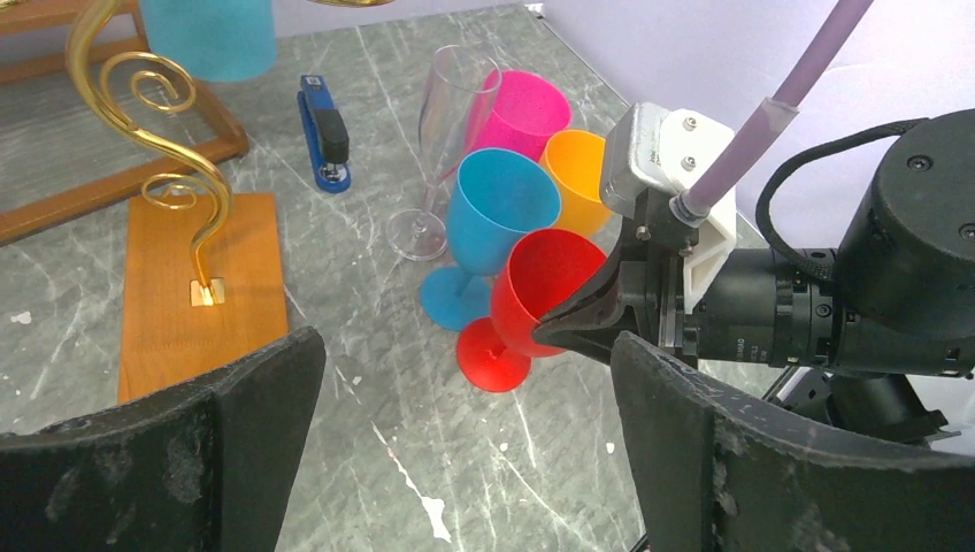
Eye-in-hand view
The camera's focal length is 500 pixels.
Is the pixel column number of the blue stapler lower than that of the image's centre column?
Yes
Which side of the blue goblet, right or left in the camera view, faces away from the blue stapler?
Right
